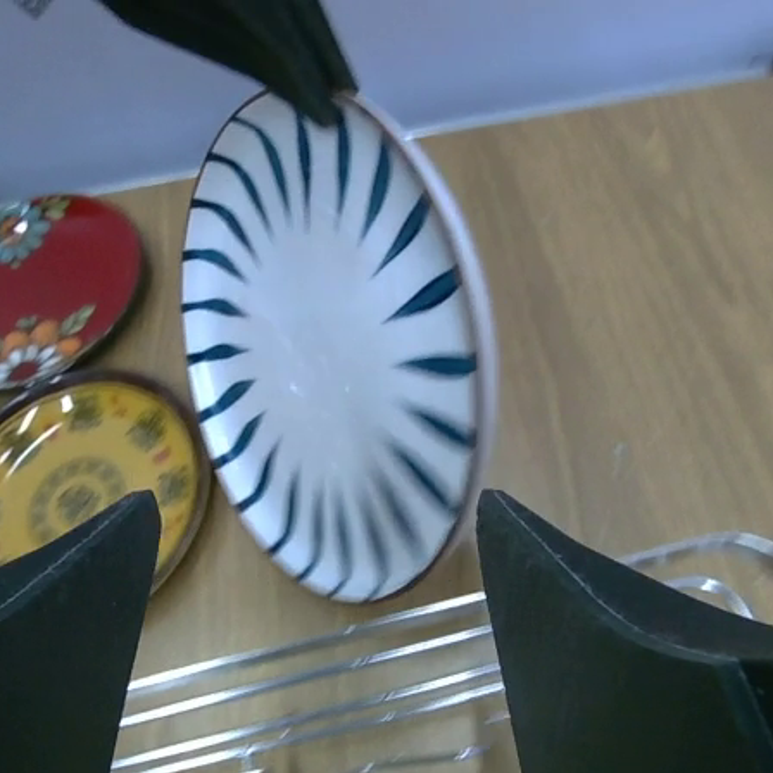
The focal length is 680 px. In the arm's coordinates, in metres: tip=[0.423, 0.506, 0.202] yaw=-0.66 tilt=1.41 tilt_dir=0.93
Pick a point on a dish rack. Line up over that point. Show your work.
Dish rack: at (375, 694)
Spot straight below the gripper: (378, 664)
Gap right in the picture ≈ -0.002 m
Gap up in the picture ≈ -0.012 m
Picture right, in the arm's axes = (cos(yaw), sin(yaw)) = (cos(-0.66), sin(-0.66)) = (0.790, -0.613)
Picture up, in the arm's axes = (-sin(yaw), cos(yaw)) = (0.613, 0.790)
Move = gap right * picture right + gap up * picture up = -0.002 * (0.790, -0.613) + (-0.012) * (0.613, 0.790) = (-0.009, -0.008) m
Target = tip + move = (0.423, 0.506) + (-0.009, -0.008) = (0.414, 0.498) m
Distance to move = sqrt((-0.009)^2 + (-0.008)^2) = 0.012 m
Already lined up (within 0.02 m)? 0.012 < 0.02, so yes
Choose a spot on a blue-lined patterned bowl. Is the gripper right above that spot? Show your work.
Blue-lined patterned bowl: at (340, 340)
Spot straight below the gripper: (378, 664)
Gap right in the picture ≈ -0.003 m
Gap up in the picture ≈ 0.100 m
Picture right, in the arm's axes = (cos(yaw), sin(yaw)) = (cos(-0.66), sin(-0.66)) = (0.790, -0.613)
Picture up, in the arm's axes = (-sin(yaw), cos(yaw)) = (0.613, 0.790)
Move = gap right * picture right + gap up * picture up = -0.003 * (0.790, -0.613) + 0.100 * (0.613, 0.790) = (0.059, 0.081) m
Target = tip + move = (0.423, 0.506) + (0.059, 0.081) = (0.482, 0.587) m
Distance to move = sqrt(0.059^2 + 0.081^2) = 0.100 m
Lined up (within 0.02 m)? 0.100 >= 0.02, so no
